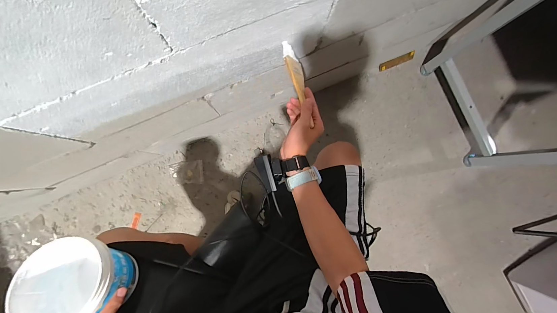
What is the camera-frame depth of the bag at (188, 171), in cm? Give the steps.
Edge pixels: (169, 171), (203, 171)
Actual span parallel to the image plane ≈ 13.7 cm
Span in pixels = 203 - 169 = 34 px
Focal length ≈ 240 px
Distance from the camera = focal length * actual span / span in pixels = 240 * 13.7 / 34 = 96.7 cm
